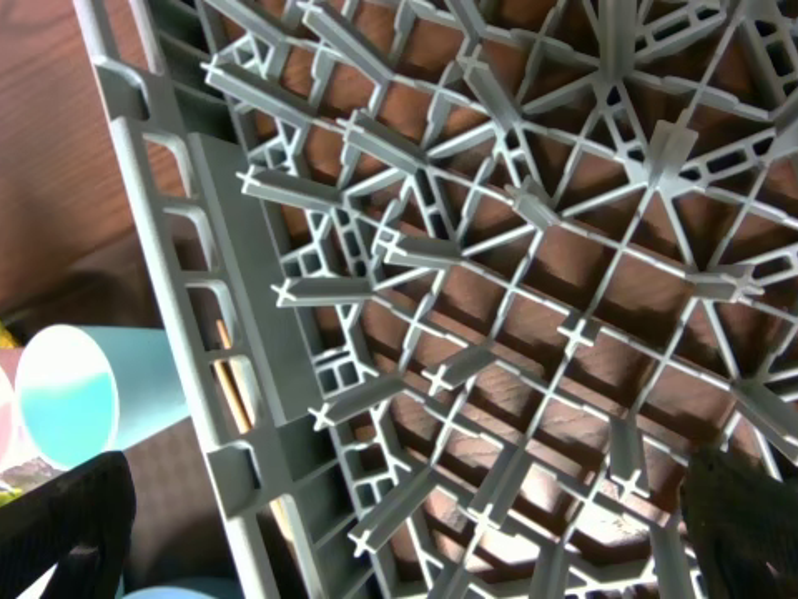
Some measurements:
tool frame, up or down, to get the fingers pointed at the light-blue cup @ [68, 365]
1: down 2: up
1

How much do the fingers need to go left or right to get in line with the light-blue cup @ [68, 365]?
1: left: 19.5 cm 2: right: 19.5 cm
1

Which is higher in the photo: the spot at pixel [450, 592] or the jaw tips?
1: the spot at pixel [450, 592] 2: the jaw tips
2

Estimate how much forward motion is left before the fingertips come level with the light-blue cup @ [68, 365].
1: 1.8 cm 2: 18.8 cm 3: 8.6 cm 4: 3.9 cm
2

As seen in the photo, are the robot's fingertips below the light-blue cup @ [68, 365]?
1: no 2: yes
2

